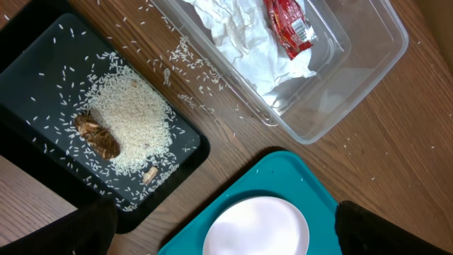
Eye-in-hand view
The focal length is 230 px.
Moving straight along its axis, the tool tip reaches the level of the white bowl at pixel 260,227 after 8.2 inches.
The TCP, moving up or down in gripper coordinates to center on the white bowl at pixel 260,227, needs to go 10.0 inches down.
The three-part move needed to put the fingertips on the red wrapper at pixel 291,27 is 3.4 inches right, 2.3 inches up and 10.7 inches forward.
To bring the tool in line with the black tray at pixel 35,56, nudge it left.
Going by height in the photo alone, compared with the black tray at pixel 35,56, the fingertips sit lower.
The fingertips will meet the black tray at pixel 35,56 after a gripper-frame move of 9.4 inches left, 1.1 inches up and 8.7 inches forward.
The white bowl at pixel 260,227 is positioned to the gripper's right.
